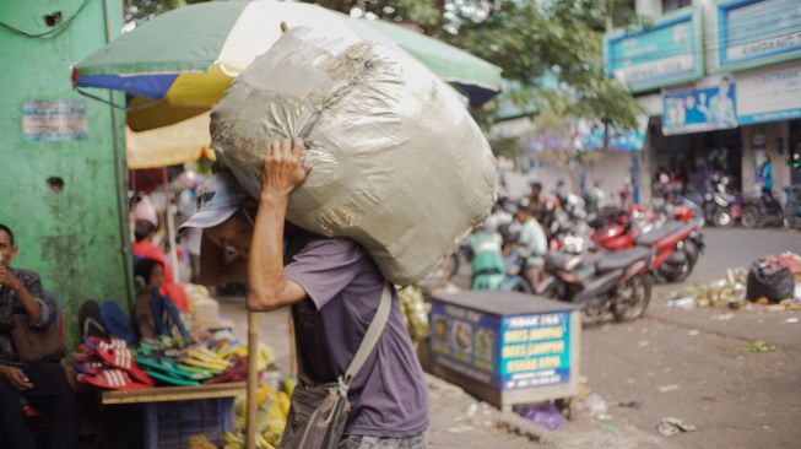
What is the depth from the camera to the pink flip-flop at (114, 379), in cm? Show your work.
Edges: (77, 380), (151, 380)
True size parallel to the image plane ≈ 36.4 cm
Size in the image = 151 − 77 = 74 px
Focal length ≈ 760 px
Distance = focal length × true size / size in the image = 760 × 36.4 / 74 = 373.8 cm
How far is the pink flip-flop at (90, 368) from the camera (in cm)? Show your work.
Edges: (73, 367), (103, 367)
True size parallel to the image plane ≈ 14.9 cm
Size in the image = 103 − 73 = 30 px
Distance = focal length × true size / size in the image = 760 × 14.9 / 30 = 377.5 cm
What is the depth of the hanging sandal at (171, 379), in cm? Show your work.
Edges: (144, 372), (199, 383)
True size parallel to the image plane ≈ 28.6 cm
Size in the image = √((199 − 144)² + (383 − 372)²) = 56 px
Distance = focal length × true size / size in the image = 760 × 28.6 / 56 = 388.1 cm
